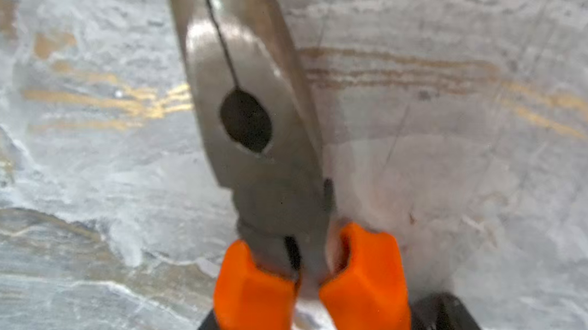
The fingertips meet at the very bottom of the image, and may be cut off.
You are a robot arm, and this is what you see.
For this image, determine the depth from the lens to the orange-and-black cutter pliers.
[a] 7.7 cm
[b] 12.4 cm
a
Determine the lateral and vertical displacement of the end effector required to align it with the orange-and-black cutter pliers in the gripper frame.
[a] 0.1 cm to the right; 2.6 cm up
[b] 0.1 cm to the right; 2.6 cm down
a
